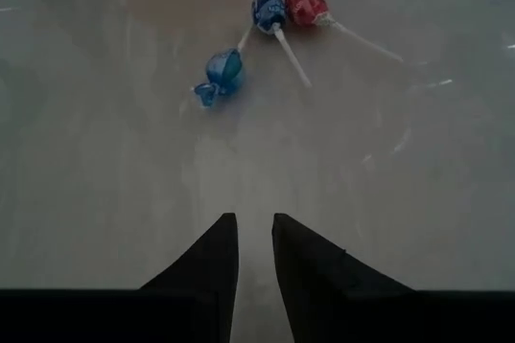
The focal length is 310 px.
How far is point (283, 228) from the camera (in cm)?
9.1
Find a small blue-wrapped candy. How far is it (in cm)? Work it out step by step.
Pixel: (223, 65)
Opposite edges: (194, 91), (242, 63)
Size in pixels = √((242 − 194)² + (91 − 63)²) = 56 px
True size ≈ 2.9 cm
Depth = focal length × true size / size in pixels = 310 × 2.9 / 56 = 16.1 cm
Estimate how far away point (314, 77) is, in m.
0.17
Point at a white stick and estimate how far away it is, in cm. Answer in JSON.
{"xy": [279, 34], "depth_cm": 18.3}
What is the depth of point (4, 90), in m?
0.21
